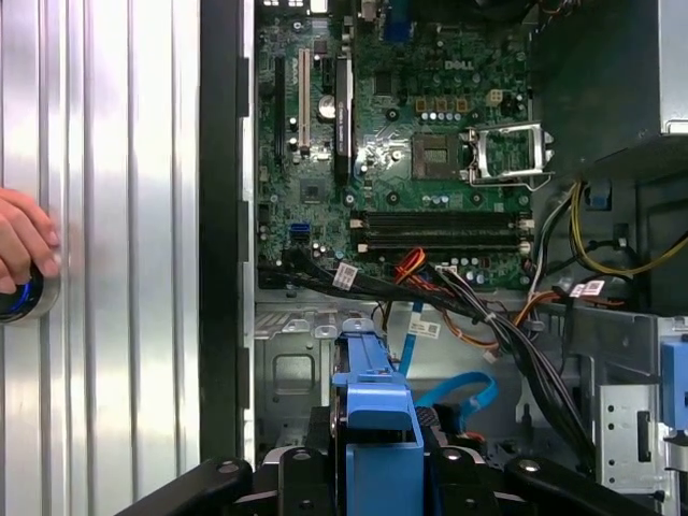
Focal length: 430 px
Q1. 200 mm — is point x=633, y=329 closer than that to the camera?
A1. no

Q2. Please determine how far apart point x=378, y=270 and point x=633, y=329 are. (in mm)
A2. 188 mm

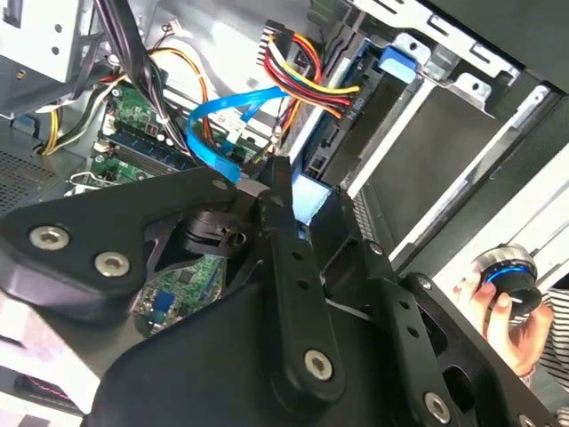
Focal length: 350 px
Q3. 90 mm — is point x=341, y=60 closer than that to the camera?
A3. no

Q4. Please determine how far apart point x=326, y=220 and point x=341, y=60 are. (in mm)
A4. 83 mm

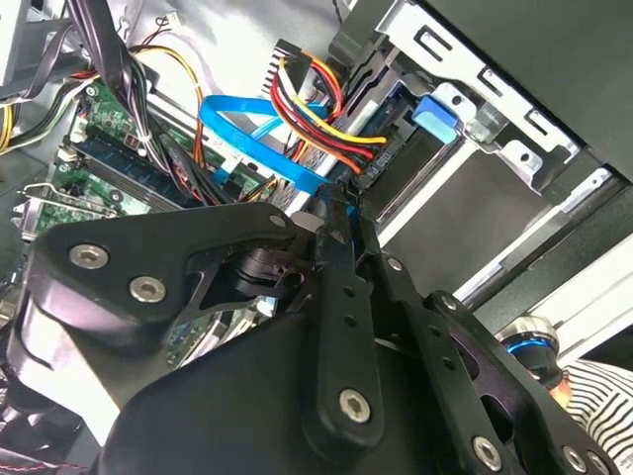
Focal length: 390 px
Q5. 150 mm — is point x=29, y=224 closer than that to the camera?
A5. no

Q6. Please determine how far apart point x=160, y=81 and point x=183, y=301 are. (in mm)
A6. 261 mm

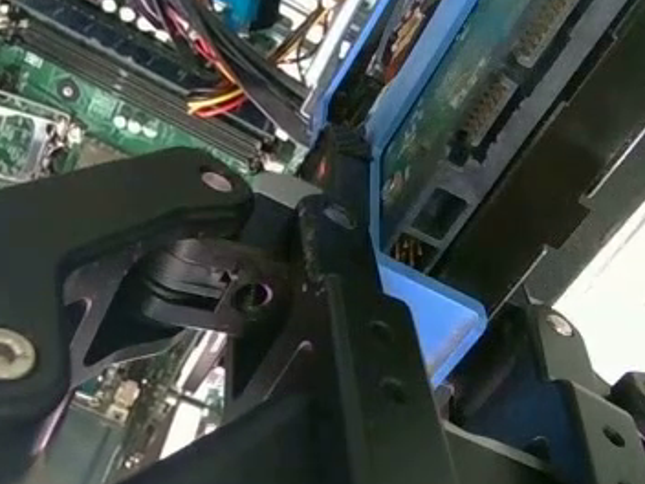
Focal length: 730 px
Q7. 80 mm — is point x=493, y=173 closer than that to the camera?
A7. no

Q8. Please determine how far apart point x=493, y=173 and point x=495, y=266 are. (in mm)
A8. 17 mm

